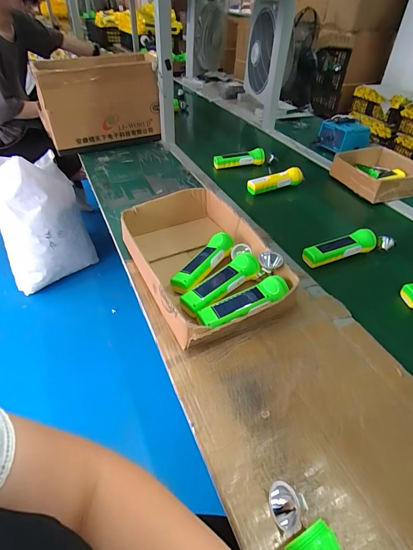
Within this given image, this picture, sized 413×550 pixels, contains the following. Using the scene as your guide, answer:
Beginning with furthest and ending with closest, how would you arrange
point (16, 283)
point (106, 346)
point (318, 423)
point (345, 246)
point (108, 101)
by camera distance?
point (16, 283)
point (106, 346)
point (108, 101)
point (345, 246)
point (318, 423)

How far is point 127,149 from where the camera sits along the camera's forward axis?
1.121 meters

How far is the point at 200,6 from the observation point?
169.9cm

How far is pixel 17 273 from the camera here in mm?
1501

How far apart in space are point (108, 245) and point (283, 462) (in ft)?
5.027

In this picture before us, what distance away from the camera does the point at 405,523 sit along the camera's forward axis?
0.375 m

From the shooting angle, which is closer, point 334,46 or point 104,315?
point 104,315

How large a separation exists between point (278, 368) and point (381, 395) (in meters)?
0.150

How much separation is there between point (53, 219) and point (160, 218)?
0.879m

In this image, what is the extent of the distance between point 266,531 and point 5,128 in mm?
1669

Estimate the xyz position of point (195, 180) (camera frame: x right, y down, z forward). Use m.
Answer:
(-0.033, -0.284, 0.970)

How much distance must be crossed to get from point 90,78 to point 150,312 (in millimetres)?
823

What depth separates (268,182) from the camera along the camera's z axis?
91.7 centimetres

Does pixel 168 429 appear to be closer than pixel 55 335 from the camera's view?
Yes

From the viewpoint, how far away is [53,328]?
1.472 metres

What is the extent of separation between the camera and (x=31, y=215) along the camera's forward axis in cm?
136.5

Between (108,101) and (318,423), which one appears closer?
(318,423)

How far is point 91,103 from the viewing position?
1.041 metres

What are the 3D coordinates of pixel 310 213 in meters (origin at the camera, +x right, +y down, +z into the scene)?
(0.317, -0.187, 0.984)

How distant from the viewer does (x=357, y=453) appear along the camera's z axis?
426mm

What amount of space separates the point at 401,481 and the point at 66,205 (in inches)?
58.56

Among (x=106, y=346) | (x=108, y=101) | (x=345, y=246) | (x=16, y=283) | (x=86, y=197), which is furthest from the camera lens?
(x=86, y=197)

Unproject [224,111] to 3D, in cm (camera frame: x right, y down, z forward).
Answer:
(8.7, -76.8, 150.1)
